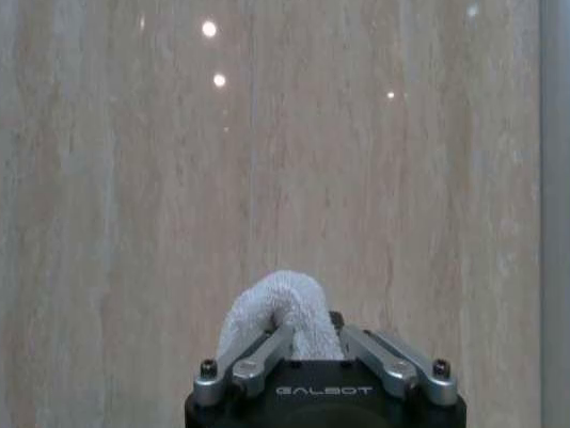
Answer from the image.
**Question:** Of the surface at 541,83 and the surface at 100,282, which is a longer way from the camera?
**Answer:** The surface at 541,83

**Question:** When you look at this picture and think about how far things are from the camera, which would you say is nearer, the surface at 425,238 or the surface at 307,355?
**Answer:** The surface at 307,355

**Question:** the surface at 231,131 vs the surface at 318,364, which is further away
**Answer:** The surface at 231,131

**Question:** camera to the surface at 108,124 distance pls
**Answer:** 23.9cm

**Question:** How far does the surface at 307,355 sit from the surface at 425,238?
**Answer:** 14.5cm

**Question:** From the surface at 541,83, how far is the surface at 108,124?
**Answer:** 33.4cm

